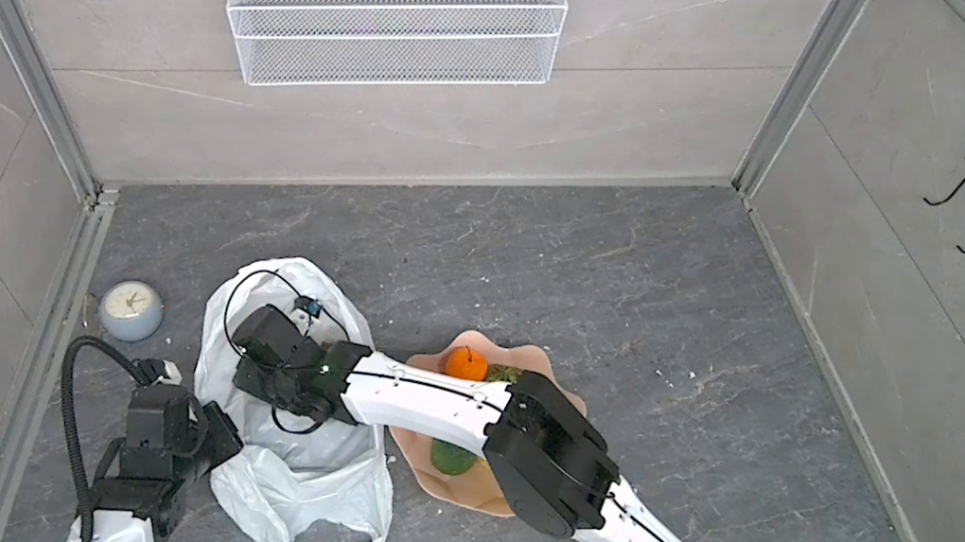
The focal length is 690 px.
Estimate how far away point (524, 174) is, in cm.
126.2
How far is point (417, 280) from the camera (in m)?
1.099
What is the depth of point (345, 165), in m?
1.235
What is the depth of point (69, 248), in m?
1.208
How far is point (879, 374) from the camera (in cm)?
95.7
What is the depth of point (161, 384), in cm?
71.1
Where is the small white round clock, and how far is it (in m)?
(131, 310), 1.009 m
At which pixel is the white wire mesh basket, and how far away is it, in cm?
(487, 31), 95.1 cm
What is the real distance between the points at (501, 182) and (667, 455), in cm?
53.7
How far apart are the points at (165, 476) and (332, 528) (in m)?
0.264
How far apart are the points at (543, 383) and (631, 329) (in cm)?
48.3
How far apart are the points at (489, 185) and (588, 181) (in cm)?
18.4
